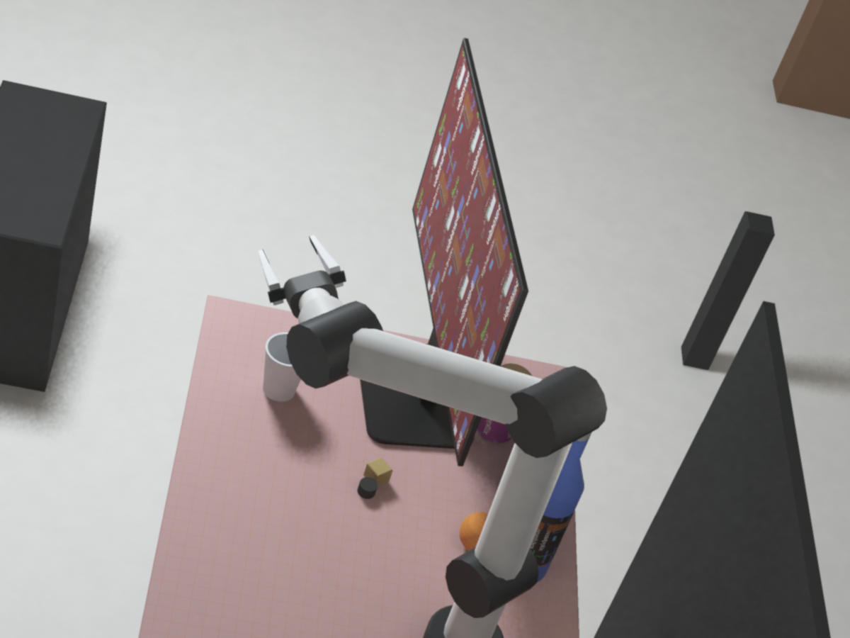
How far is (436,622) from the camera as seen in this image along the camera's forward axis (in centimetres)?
232.9

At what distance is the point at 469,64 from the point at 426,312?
5.625 ft

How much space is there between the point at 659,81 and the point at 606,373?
135.0 centimetres

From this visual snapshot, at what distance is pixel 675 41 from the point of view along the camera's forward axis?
5.38m

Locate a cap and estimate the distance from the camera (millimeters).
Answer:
(367, 488), 2499 millimeters

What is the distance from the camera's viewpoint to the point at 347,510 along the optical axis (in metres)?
2.48

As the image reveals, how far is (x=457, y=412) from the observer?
241.5 cm

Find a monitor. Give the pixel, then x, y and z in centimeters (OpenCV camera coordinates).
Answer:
(457, 267), at (4.8, -7.5, 247.5)

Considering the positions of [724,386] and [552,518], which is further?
[724,386]

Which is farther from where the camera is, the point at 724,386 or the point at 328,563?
the point at 724,386

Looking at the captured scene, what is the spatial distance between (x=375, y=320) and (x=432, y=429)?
1.850ft

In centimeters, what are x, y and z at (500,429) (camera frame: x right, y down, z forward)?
(11.6, 17.1, 262.5)

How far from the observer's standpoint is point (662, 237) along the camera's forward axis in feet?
15.18

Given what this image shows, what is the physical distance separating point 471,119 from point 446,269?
227 mm

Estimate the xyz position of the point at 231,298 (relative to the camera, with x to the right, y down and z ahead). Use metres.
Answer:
(-0.462, -0.050, 4.059)

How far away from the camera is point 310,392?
2.64 m

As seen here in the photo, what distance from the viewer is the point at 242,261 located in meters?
4.16

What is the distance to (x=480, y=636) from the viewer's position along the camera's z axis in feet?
7.46
